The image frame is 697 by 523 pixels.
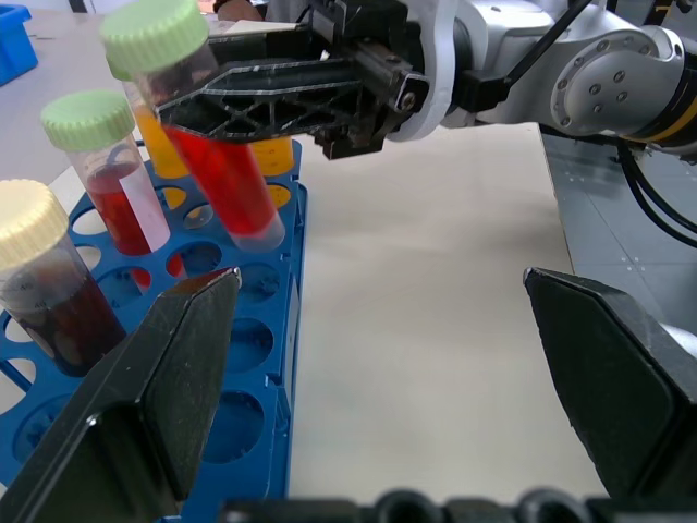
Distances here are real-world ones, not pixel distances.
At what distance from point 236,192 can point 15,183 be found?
8.1 cm

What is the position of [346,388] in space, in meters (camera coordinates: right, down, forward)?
(-0.001, 0.063, 0.212)

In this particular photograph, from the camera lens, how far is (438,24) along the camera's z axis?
0.168 m

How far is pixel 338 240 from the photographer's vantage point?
0.950 feet

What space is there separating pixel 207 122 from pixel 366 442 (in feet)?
0.489

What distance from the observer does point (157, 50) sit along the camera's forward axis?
0.133 meters

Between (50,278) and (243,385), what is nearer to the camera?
(50,278)

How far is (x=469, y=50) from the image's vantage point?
0.644ft

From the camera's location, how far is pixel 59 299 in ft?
0.486

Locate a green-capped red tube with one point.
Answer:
(104, 174)

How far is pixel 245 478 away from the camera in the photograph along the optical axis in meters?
0.145

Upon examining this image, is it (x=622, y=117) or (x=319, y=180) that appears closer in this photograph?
(x=622, y=117)

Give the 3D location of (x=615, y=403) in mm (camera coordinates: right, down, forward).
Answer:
(44, 24, 70)

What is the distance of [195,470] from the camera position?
75 millimetres

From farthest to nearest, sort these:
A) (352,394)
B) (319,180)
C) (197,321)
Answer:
(319,180)
(352,394)
(197,321)

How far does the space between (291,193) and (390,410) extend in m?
0.134

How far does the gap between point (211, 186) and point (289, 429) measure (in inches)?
4.49

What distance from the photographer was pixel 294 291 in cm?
22.1
